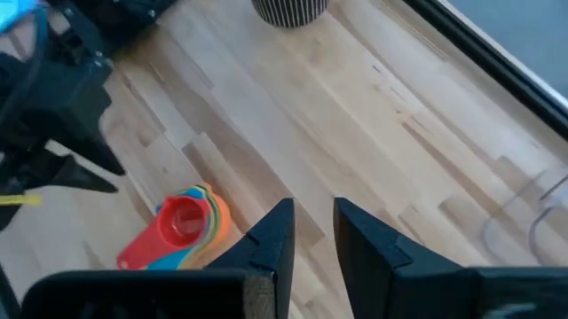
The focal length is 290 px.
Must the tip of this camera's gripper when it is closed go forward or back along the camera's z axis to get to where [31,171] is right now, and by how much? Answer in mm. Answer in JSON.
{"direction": "forward", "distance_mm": 111}

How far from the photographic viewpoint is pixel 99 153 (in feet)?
0.956

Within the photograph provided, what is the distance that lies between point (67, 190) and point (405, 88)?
0.531 m

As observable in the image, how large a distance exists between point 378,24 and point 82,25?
1.580 ft

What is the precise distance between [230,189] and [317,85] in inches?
7.79

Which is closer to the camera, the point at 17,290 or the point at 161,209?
the point at 161,209

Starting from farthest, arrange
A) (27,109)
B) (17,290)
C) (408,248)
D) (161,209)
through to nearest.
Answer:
(17,290)
(161,209)
(27,109)
(408,248)

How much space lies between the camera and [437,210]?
371 mm

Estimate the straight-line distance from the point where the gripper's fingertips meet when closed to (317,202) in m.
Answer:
0.287

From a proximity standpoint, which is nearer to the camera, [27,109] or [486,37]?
[27,109]

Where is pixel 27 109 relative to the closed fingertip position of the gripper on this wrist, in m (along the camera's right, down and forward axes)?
(-0.197, -0.055, 0.094)

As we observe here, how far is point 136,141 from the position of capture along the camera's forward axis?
44.2 centimetres

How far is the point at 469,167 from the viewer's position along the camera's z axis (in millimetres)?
377

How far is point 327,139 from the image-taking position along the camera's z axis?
0.408 metres

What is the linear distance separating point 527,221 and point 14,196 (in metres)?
0.519

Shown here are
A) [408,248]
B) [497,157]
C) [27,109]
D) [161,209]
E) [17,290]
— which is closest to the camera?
[408,248]

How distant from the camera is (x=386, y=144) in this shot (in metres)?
0.397

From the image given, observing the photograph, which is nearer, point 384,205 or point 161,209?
point 161,209

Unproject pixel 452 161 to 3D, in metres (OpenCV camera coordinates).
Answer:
(0.218, 0.002, 0.381)

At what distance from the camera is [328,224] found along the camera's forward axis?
0.384 metres

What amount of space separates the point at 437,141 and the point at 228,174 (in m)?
0.293

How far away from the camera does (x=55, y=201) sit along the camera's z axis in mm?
438

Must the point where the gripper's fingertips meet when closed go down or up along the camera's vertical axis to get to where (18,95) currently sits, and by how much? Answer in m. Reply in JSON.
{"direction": "up", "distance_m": 0.064}

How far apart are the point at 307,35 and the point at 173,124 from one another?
0.249 metres

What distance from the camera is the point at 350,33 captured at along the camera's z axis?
0.437 metres

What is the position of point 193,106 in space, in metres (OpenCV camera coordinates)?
(-0.148, -0.083, 0.443)

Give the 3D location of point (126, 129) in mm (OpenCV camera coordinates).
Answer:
(-255, -48, 449)
